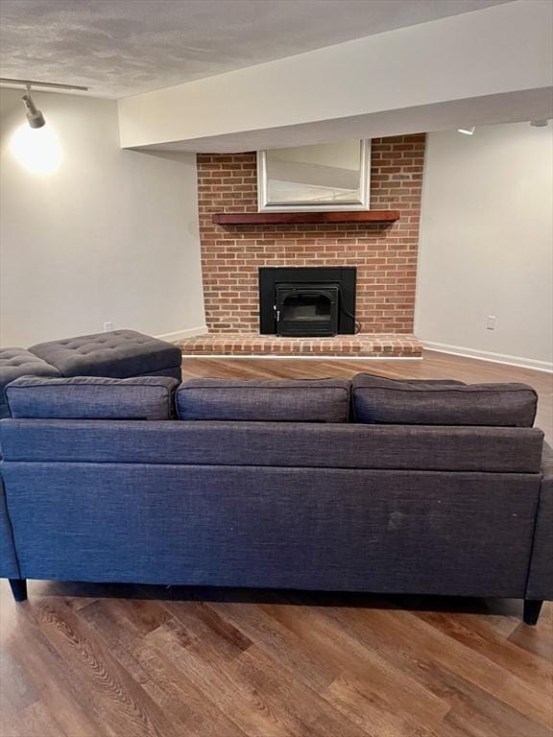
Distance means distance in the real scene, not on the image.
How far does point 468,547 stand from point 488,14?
2592 mm

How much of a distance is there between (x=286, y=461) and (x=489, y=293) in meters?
3.98

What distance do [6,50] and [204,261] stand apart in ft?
9.04

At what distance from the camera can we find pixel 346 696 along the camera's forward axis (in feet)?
5.09

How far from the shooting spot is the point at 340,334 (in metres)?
5.55

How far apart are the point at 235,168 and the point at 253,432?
14.2ft

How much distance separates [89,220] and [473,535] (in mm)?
4206

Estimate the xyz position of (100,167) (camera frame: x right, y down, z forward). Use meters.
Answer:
(-1.58, -1.81, 4.65)

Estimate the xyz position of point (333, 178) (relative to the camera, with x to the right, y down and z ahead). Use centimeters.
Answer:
(56, -187, 509)

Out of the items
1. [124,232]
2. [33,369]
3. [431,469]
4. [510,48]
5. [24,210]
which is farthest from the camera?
[124,232]

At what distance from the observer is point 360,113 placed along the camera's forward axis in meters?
3.21

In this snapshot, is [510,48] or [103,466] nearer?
[103,466]

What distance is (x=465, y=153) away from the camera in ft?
15.9

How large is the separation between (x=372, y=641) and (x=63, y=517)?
1.14 metres

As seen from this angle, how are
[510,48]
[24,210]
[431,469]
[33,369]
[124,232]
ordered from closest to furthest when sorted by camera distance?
[431,469]
[510,48]
[33,369]
[24,210]
[124,232]

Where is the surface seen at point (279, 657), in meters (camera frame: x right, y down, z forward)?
(0.01, 0.95, 1.69)

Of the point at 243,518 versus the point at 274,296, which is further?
the point at 274,296

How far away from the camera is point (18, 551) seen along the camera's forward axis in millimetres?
1870

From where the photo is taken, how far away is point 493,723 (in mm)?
1462

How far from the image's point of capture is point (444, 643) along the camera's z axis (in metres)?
1.74

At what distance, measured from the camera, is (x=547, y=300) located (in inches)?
181

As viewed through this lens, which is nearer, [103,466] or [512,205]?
[103,466]

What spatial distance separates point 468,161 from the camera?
191 inches
